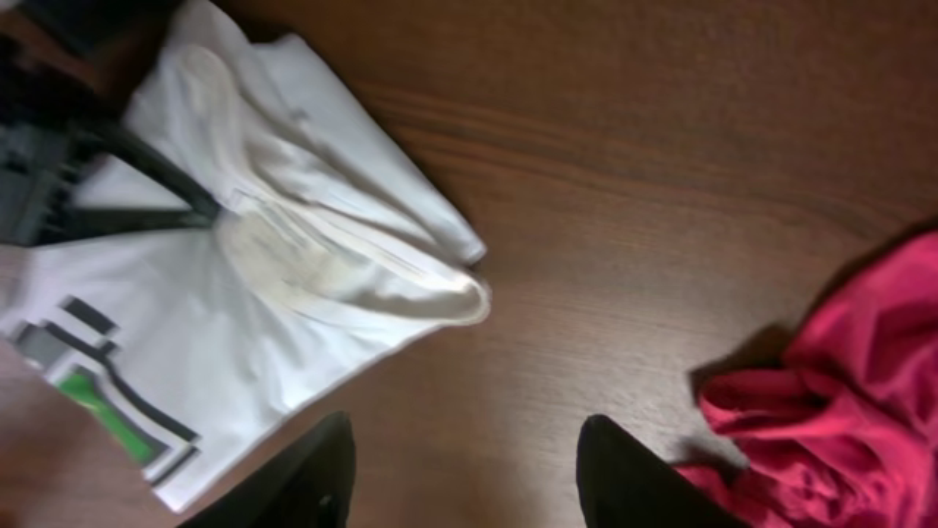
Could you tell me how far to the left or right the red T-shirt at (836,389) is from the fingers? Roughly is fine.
20 centimetres right
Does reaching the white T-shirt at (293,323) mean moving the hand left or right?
Left
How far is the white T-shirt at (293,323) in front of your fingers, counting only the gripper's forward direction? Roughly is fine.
About 16 centimetres
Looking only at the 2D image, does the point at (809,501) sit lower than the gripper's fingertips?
Yes
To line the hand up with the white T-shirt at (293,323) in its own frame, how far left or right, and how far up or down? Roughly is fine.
10 centimetres left and 7 centimetres down
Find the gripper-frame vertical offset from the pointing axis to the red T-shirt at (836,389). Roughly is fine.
10 centimetres down
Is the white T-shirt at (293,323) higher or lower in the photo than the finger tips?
Higher
